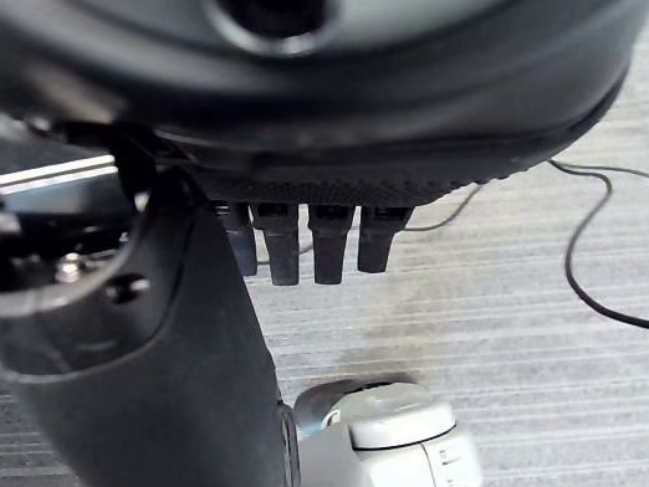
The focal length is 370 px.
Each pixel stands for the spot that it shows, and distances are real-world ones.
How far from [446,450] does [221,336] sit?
0.339 m

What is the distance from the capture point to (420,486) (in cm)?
33.2

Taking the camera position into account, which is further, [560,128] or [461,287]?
[461,287]

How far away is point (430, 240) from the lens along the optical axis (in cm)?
64.3

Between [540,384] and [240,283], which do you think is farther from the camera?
[540,384]

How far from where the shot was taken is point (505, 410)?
590mm

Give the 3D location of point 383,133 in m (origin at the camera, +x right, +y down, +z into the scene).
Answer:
(0.010, -0.019, 0.063)

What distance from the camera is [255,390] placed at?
0.290ft

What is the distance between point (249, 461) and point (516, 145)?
0.292ft

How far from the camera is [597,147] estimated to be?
63.0cm

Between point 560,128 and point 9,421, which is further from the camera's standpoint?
point 9,421

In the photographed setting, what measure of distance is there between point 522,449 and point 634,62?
668 mm

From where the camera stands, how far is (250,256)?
139mm

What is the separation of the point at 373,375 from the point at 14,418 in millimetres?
674

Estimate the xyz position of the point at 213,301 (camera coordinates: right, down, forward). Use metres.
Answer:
(-0.021, 0.011, 0.072)

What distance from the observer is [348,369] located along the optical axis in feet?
2.069

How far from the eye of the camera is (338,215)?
132mm

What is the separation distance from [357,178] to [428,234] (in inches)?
23.23

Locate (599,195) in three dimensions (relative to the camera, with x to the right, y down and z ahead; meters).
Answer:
(0.449, -0.078, 0.618)

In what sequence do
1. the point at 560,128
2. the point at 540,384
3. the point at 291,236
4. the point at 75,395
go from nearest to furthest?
1. the point at 75,395
2. the point at 560,128
3. the point at 291,236
4. the point at 540,384

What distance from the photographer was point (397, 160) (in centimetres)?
7.4

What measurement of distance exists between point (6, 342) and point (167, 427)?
0.029 metres

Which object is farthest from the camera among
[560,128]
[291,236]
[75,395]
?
[291,236]
